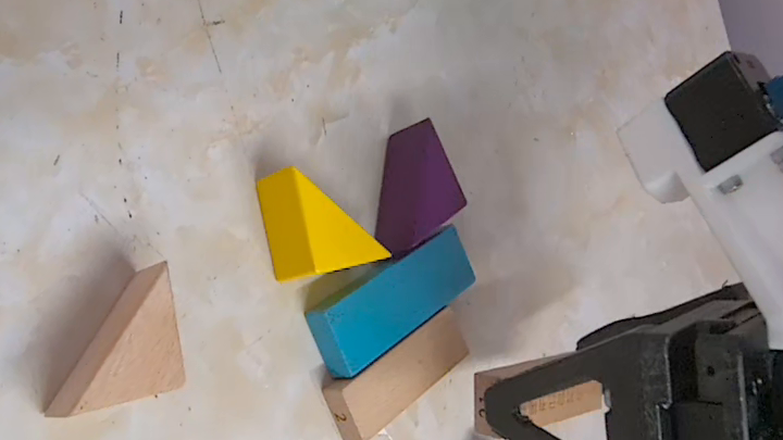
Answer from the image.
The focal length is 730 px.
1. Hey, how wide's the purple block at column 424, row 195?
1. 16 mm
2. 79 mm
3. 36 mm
3
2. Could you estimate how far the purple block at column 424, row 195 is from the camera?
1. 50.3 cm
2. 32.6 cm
2
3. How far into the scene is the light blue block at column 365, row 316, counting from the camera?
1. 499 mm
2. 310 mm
2
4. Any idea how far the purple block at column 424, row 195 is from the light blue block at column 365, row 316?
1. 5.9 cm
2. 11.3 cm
1
